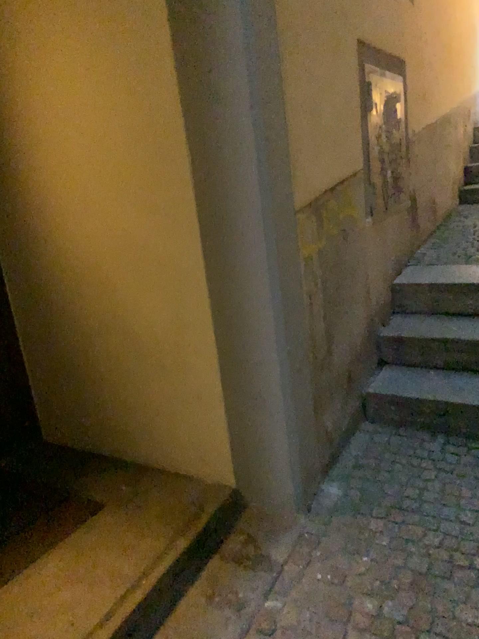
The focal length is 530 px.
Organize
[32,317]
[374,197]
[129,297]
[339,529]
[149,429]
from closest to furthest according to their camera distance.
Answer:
[339,529], [129,297], [149,429], [32,317], [374,197]

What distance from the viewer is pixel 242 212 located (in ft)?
5.41

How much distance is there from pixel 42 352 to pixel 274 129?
1.44m

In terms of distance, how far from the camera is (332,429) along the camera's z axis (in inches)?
85.1

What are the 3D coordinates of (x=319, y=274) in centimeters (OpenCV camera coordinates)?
(31, -14, 200)

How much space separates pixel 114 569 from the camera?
1.66m

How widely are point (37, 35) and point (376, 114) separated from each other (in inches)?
61.1

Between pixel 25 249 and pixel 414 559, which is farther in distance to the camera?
pixel 25 249

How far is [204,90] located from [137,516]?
147cm

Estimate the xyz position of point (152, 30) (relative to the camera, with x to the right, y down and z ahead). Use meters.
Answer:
(-0.27, -0.87, 1.62)

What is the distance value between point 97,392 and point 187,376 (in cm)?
52

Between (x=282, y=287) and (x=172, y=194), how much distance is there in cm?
48

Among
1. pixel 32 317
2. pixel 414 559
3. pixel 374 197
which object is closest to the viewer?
pixel 414 559

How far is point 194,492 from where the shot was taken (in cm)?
201

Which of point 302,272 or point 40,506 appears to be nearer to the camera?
point 302,272

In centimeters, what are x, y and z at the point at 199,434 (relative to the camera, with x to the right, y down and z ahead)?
(-15, 46, 201)

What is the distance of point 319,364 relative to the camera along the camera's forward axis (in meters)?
2.02

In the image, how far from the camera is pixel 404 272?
3.03 metres

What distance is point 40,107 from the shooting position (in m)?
1.97

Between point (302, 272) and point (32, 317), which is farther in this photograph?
point (32, 317)

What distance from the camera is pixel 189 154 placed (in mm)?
1690

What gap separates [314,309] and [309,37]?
97 centimetres

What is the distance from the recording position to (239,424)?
1896mm
